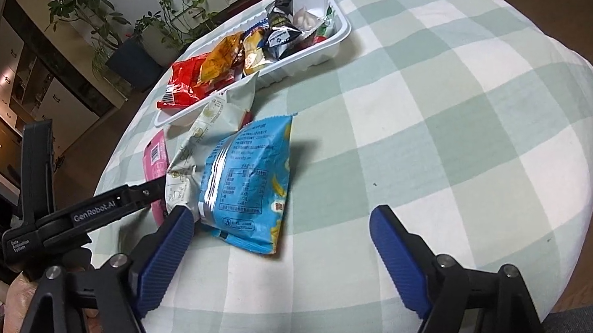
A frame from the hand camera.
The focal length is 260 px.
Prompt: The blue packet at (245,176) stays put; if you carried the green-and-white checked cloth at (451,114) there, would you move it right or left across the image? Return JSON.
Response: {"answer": "left"}

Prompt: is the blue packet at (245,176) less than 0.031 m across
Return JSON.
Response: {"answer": false}

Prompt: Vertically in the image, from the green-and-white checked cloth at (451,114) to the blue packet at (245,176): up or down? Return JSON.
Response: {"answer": "down"}

